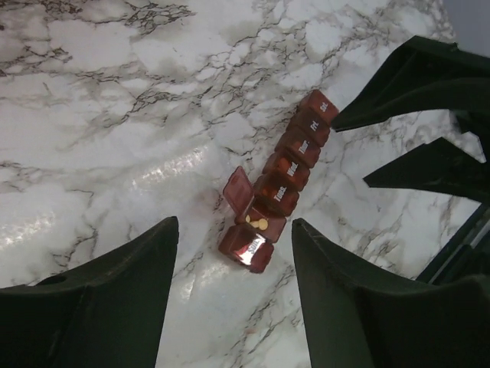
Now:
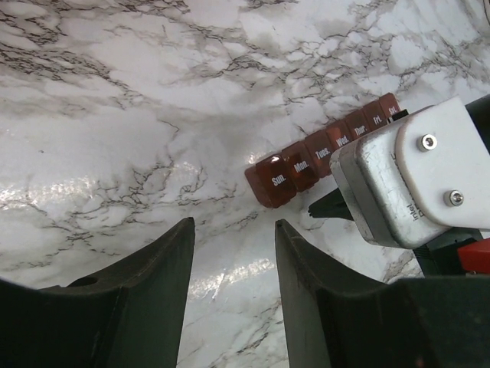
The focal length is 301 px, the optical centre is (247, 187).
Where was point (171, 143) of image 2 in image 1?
[88, 211]
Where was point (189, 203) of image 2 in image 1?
hidden
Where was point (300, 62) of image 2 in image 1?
[212, 79]
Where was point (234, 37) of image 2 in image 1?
[132, 72]
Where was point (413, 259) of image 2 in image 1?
[372, 241]
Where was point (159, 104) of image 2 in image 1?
[63, 173]
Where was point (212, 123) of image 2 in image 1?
[130, 175]
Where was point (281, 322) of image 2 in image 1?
[252, 350]
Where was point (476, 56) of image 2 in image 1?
[393, 20]
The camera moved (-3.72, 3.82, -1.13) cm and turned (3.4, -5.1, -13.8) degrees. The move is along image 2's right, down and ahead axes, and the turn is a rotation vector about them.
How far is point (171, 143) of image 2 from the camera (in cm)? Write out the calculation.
In image 1: (88, 211)
Lens distortion: small
Without the rotation = (88, 211) rotated by (-3.4, 5.1, 13.8) degrees = (117, 193)
Disparity in x = 117 - 171 = -54 px
Pixels from centre = 117 - 247 = -130 px
Depth = (focal length · move right - pixels from centre · move ahead) / disparity = (301 · (-3.72) - (-130) · (-1.13)) / (-54) = (-1119.72 - 146.9) / (-54) = -1266.62 / (-54) = 23.5 cm
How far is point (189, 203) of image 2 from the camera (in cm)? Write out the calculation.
In image 1: hidden, so can't triangulate
Depth ≈ 23.3 cm
